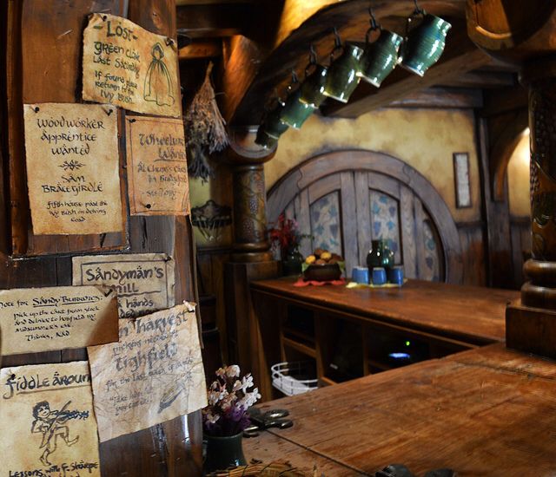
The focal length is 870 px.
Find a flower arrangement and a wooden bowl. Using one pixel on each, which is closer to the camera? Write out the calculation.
Flower arrangement: pixel (228, 402), depth ≈ 200.3 cm
Wooden bowl: pixel (323, 272), depth ≈ 420.3 cm
Comparison: 200.3 < 420.3
Closer: flower arrangement
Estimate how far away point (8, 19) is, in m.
1.800
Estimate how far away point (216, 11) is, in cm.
374.2
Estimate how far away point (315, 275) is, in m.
4.205
